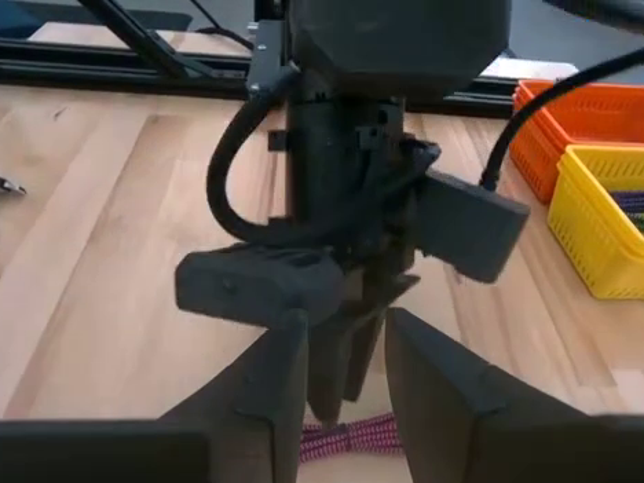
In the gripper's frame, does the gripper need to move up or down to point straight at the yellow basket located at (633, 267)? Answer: down
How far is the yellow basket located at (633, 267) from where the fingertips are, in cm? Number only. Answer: 28.0
